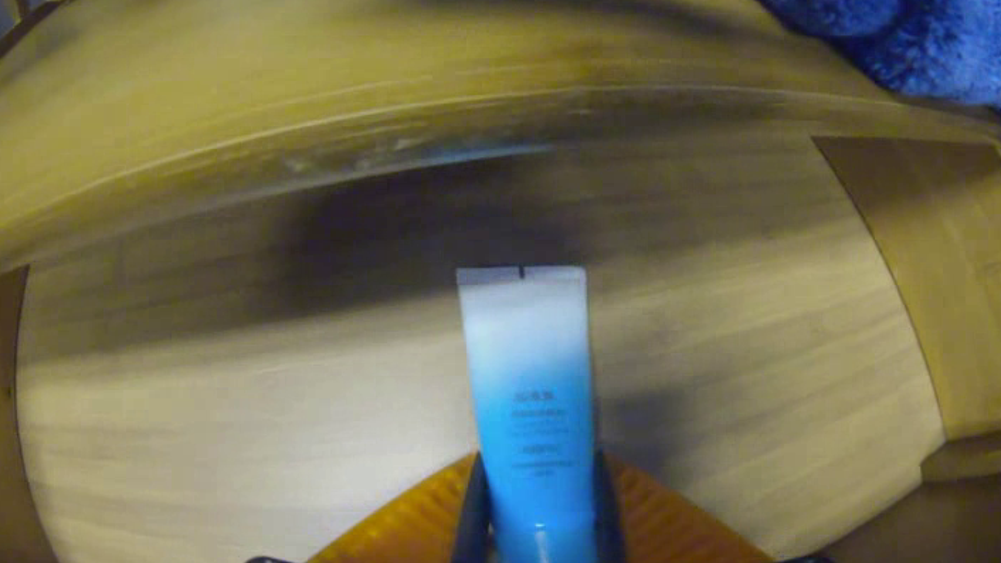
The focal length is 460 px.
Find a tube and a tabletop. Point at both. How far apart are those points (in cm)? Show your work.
Tube: at (529, 402), depth: about 13.2 cm
Tabletop: at (265, 75), depth: about 6.2 cm
Offset across the image: about 9.2 cm
Depth offset = 13.2 - 6.2 = 7.0 cm
Distance = sqrt(offset across the image^2 + depth offset^2) = sqrt(9.2^2 + 7.0^2) = 11.6 cm
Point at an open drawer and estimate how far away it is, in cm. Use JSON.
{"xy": [194, 402], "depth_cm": 14.2}
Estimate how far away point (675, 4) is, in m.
0.083
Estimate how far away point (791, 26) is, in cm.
8.1
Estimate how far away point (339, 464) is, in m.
0.144
